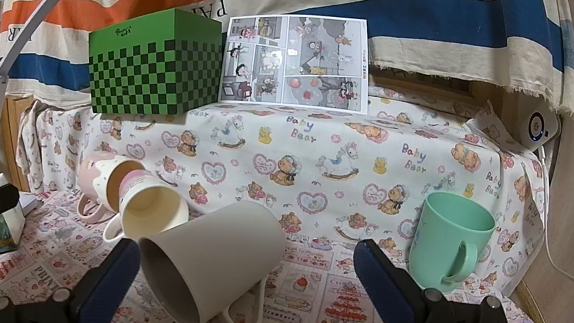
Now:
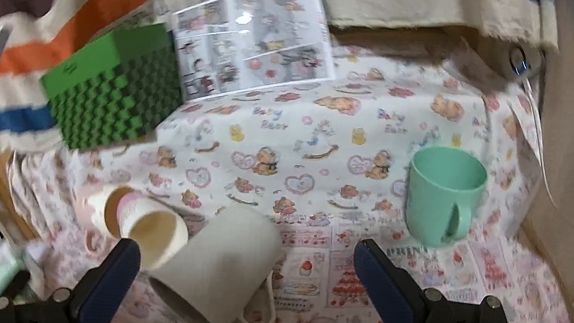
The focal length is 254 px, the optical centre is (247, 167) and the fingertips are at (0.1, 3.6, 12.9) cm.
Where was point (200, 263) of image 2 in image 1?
[204, 238]
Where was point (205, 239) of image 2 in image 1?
[212, 220]
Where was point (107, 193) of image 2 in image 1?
[118, 161]
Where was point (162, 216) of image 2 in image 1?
[167, 197]
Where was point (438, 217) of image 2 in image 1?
[443, 255]
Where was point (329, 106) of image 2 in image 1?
[359, 130]
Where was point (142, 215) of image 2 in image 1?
[149, 187]
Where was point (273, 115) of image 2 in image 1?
[304, 126]
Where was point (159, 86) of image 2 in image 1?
[201, 76]
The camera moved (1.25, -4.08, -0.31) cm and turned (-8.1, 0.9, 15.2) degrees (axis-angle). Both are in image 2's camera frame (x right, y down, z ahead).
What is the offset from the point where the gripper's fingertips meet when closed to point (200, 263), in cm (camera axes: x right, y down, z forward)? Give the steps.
Same point in image 1: (204, 238)
Lens distortion: small
Corrected for the turn = (204, 238) rotated by (8.1, -0.9, -15.2) degrees = (216, 210)
Shift in y = 210 − 263 = -53 px
Pixels from centre = 210 − 167 = 43 px
Depth = (focal length × move down − pixels from centre × move ahead) ÷ shift = (254 × (-4.08) − 43 × (-0.31)) ÷ (-53) = (-1036.32 − (-13.33)) ÷ (-53) = -1022.99 ÷ (-53) = 19.3 cm
Right of the camera ≈ -3.9 cm
Down from the camera ≈ 7.8 cm
Offset = (right, down, depth) − fingertips = (-3.9, 7.8, 19.3) − (0.1, 3.6, 12.9) = (-4.0, 4.2, 6.4) cm
Is that point where the fingertips would close? no
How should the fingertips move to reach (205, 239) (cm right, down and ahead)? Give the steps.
Same point in image 1: (212, 220)
Lens distortion: small
Corrected for the turn = (212, 220) rotated by (8.1, -0.9, -15.2) degrees = (219, 191)
Shift in y = 191 − 239 = -48 px
Pixels from centre = 191 − 167 = 24 px
Depth = (focal length × move down − pixels from centre × move ahead) ÷ shift = (254 × (-4.08) − 24 × (-0.31)) ÷ (-48) = (-1036.32 − (-7.44)) ÷ (-48) = -1028.88 ÷ (-48) = 21.4 cm
Right of the camera ≈ -3.7 cm
Down from the camera ≈ 6.3 cm
Offset = (right, down, depth) − fingertips = (-3.7, 6.3, 21.4) − (0.1, 3.6, 12.9) = (-3.8, 2.7, 8.5) cm
Is that point where the fingertips would close? no
